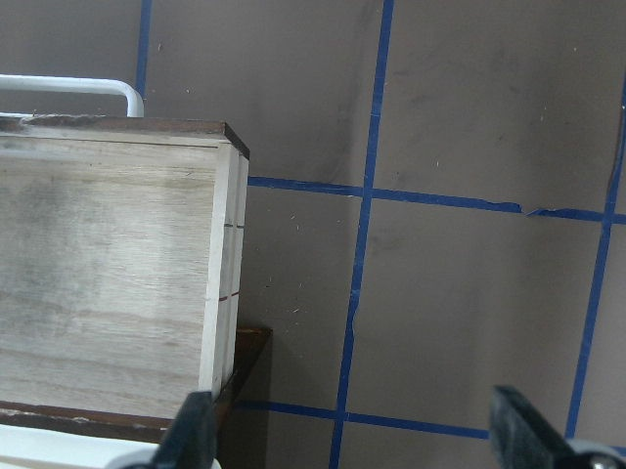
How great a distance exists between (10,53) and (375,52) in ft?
1.249

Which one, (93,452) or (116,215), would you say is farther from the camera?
(116,215)

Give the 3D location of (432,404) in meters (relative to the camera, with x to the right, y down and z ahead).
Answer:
(0.125, 0.177, 0.478)

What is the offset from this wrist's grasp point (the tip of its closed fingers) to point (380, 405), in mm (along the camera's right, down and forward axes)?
(59, 122, 322)

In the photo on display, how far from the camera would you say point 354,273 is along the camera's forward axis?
1.544 ft

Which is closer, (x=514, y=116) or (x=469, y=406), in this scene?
(x=514, y=116)

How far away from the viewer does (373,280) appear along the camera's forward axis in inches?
18.50

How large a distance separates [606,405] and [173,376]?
0.430 m

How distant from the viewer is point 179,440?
116mm

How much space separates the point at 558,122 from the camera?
44.2cm

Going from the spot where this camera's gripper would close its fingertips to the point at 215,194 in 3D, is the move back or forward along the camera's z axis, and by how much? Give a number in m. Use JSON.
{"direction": "forward", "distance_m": 0.151}

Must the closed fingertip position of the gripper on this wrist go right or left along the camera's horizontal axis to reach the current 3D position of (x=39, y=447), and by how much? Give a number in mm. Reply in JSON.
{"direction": "left", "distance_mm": 172}

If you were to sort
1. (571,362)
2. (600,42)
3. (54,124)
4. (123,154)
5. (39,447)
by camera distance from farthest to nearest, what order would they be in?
(571,362) > (600,42) > (123,154) > (54,124) > (39,447)

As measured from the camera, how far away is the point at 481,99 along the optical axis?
44.4 centimetres

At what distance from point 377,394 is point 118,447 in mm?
284

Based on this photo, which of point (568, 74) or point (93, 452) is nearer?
point (93, 452)

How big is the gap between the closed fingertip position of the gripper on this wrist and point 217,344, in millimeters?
175

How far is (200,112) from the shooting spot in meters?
0.466

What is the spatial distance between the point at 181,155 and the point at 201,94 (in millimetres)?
158

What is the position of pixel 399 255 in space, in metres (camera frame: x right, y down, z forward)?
(0.087, 0.020, 0.465)

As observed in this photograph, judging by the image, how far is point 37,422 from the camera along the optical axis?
0.904 ft

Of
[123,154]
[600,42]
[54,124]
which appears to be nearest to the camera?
[54,124]

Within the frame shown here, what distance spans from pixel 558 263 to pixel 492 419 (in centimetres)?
36.5

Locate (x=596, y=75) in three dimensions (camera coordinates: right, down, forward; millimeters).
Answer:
(271, -155, 435)

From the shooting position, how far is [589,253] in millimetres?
452

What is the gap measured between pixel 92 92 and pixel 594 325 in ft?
1.656

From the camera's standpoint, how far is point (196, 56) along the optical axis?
18.12 inches
